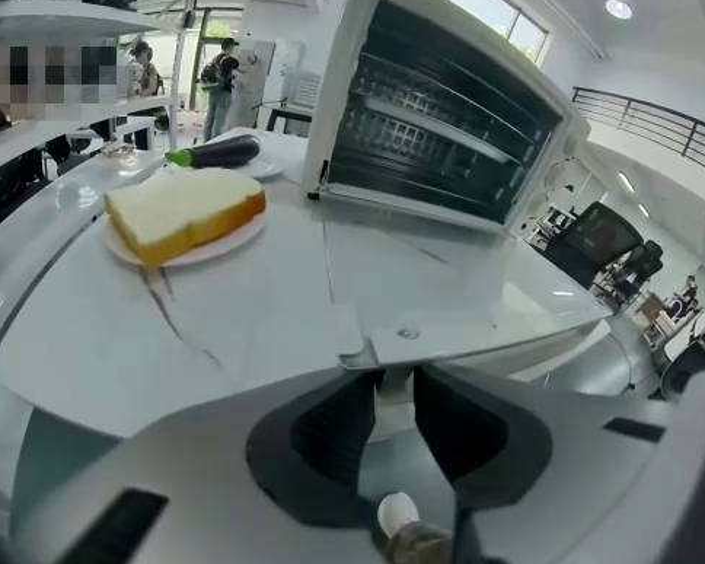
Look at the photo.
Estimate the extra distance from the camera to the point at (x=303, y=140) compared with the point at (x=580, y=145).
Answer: 35.7 cm.
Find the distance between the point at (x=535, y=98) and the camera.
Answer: 17.1 cm.
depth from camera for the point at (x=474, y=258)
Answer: 26.0 cm.
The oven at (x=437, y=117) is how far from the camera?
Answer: 21.6 cm.
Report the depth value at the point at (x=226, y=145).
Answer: 26.5 cm.
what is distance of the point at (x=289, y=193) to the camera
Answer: 27.7 cm.
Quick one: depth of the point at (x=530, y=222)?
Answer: 31.3 cm.
